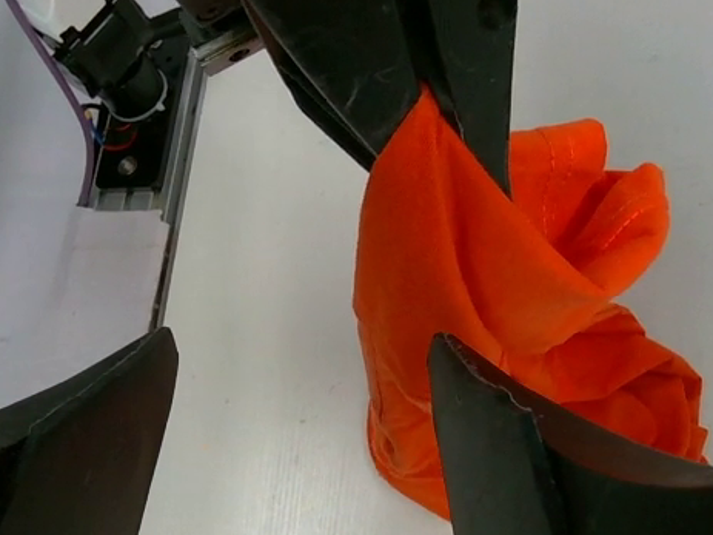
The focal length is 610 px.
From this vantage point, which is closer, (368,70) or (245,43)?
(368,70)

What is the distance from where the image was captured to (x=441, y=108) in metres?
0.123

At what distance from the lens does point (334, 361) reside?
1.591 ft

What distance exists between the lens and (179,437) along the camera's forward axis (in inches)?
19.06

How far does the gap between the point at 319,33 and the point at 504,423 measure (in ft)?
0.227

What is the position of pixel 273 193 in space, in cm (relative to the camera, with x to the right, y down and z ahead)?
(-7.7, -6.7, 55.1)

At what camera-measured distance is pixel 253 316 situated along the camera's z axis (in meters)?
0.511

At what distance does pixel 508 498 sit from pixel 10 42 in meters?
0.801

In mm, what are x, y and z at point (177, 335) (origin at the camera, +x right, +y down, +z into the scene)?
(-156, 59, 517)

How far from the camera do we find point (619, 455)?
0.080 m

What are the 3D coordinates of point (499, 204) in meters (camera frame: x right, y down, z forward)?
(0.032, -0.014, 0.139)

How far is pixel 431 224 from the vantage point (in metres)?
0.136

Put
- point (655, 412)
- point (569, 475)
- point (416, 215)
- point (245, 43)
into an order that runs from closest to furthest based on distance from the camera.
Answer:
point (569, 475)
point (416, 215)
point (245, 43)
point (655, 412)

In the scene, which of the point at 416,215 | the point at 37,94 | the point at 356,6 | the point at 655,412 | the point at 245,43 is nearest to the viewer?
the point at 356,6

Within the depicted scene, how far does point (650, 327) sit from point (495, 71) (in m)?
0.393

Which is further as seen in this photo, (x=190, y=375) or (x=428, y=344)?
(x=190, y=375)

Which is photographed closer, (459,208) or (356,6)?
(356,6)

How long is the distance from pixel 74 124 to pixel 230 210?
0.741 feet

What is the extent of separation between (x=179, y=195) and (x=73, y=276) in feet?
0.419

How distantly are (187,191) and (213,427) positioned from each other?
225mm

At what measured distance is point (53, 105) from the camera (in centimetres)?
64.6

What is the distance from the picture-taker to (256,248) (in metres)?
0.534

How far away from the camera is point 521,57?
55.8 cm
